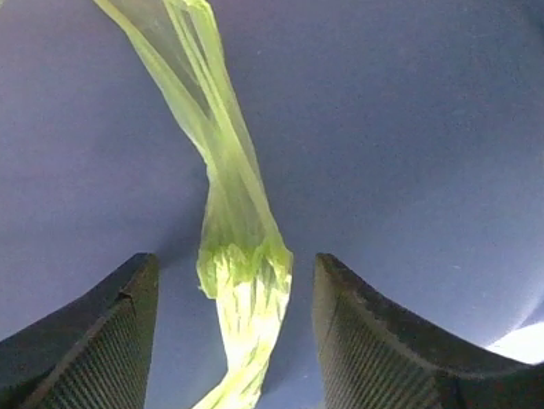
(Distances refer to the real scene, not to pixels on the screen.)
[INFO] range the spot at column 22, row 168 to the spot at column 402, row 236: 11.4 centimeters.
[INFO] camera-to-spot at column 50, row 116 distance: 13.9 centimeters.
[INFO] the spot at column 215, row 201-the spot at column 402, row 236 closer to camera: The spot at column 215, row 201.
